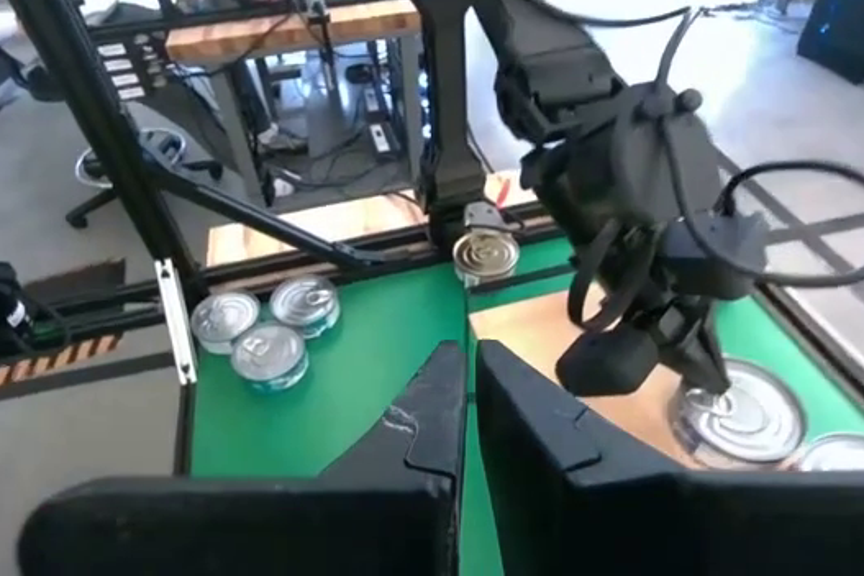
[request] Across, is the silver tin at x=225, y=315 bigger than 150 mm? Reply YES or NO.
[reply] NO
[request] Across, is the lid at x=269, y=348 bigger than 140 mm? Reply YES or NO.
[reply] NO
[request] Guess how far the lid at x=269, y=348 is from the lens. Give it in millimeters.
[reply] Close to 638 mm.
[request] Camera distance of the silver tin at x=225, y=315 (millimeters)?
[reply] Roughly 680 mm from the viewpoint.
